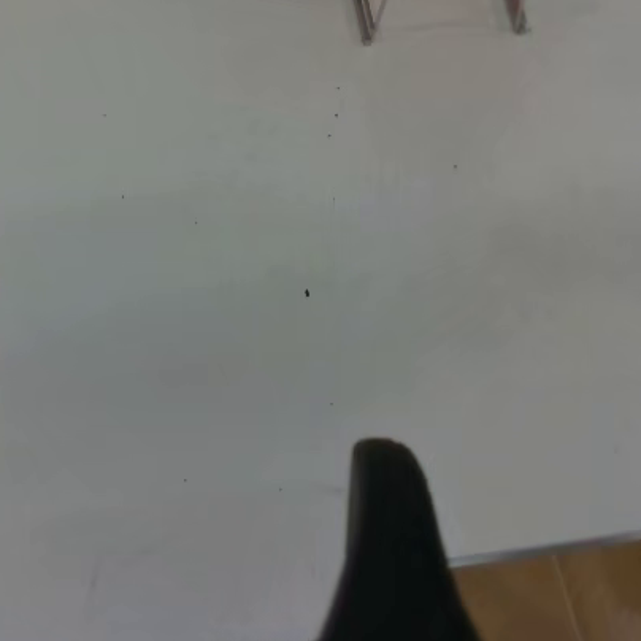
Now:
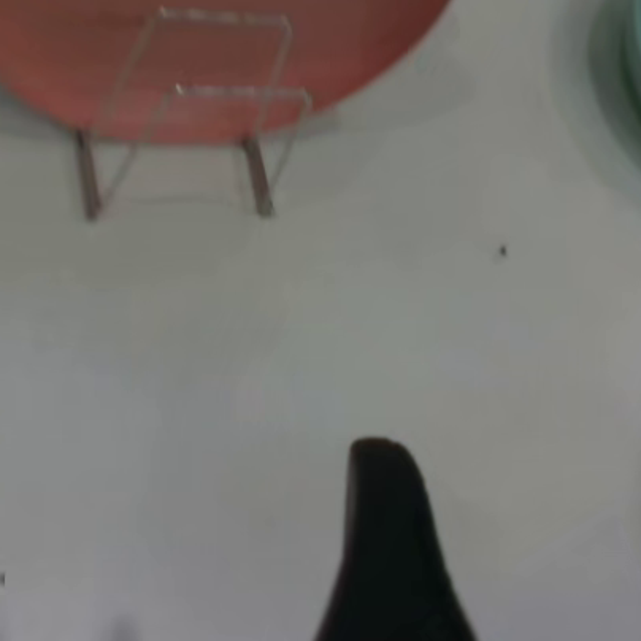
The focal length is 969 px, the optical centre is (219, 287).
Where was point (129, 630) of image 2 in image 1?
[408, 335]
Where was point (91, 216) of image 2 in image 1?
[367, 41]
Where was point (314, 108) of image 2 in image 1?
out of view
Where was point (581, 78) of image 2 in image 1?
out of view
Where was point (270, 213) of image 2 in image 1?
[523, 28]
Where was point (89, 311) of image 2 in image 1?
[367, 109]
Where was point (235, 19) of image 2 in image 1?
out of view
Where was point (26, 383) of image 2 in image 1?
[317, 159]
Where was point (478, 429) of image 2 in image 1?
out of view
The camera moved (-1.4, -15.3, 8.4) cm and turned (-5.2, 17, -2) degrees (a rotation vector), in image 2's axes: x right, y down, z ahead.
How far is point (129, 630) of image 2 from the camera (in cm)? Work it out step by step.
Same point in image 1: (408, 335)
Lens distortion: small
With the camera's turn undone = (408, 335) rotated by (5.2, -17, 2) degrees = (117, 248)
Disparity in y = 248 - 630 = -382 px
Pixels from centre = 248 - 287 = -39 px
Depth = (focal length × move down - pixels from centre × move ahead) / disparity = (969 × (-15.3) - (-39) × 8.4) / (-382) = (-14825.7 - (-327.6)) / (-382) = -14498.1 / (-382) = 38.0 cm
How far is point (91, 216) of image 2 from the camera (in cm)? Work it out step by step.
Same point in image 1: (367, 41)
Lens distortion: small
With the camera's turn undone = (367, 41) rotated by (5.2, -17, 2) degrees = (88, -55)
Disparity in y = -55 - 216 = -271 px
Pixels from centre = -55 - 287 = -342 px
Depth = (focal length × move down - pixels from centre × move ahead) / disparity = (969 × (-15.3) - (-342) × 8.4) / (-271) = (-14825.7 - (-2872.8)) / (-271) = -11952.9 / (-271) = 44.1 cm
